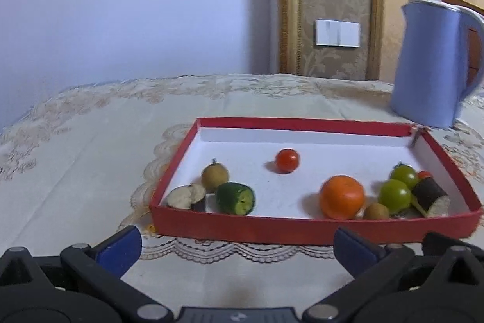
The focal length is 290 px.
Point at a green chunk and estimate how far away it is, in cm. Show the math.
Pixel: (234, 199)
Endpoints: (215, 196), (254, 201)
Apparent size = sqrt((254 - 215)^2 + (201 - 196)^2) = 39 px
Real size ≈ 3.5 cm
Distance from the camera = focal length * real size / apparent size = 290 * 3.5 / 39 = 26.0 cm
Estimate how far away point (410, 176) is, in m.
0.26
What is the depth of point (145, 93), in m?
0.59
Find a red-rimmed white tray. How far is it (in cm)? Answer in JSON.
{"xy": [364, 151], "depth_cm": 35.6}
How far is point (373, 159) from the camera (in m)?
0.34
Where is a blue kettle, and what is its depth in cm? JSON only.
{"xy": [431, 87], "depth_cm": 41.8}
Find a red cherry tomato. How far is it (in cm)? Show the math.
Pixel: (288, 160)
Endpoints: (275, 160), (299, 160)
Apparent size = 299 - 275 = 24 px
Real size ≈ 2.6 cm
Distance from the camera = focal length * real size / apparent size = 290 * 2.6 / 24 = 31.4 cm
